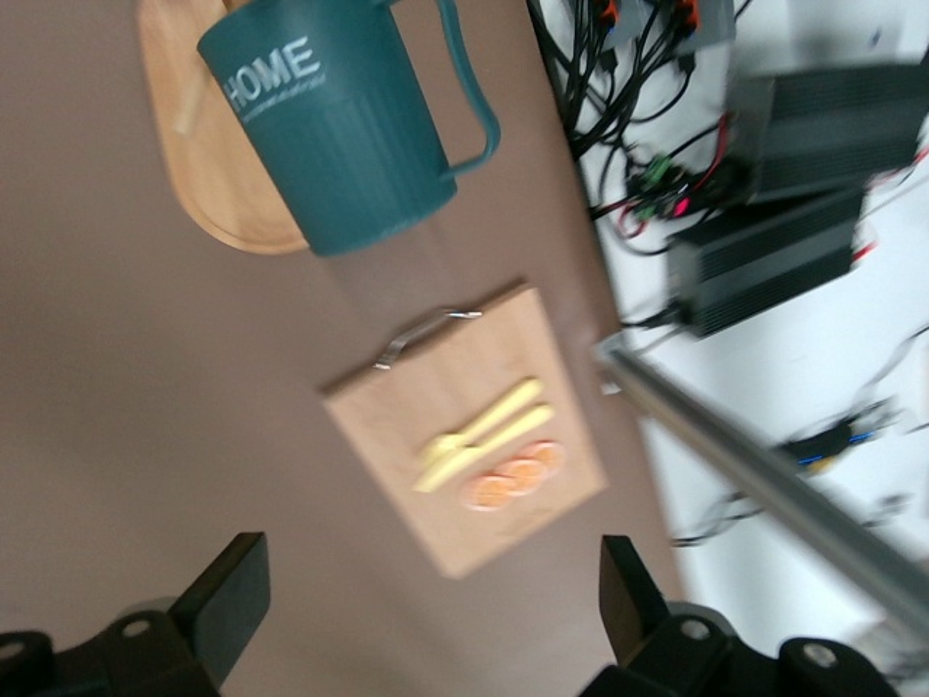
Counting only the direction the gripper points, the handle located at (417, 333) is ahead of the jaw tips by 410 millimeters.
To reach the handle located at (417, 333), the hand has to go left.
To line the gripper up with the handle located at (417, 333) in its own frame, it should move 43 millimeters to the left and 48 millimeters up.
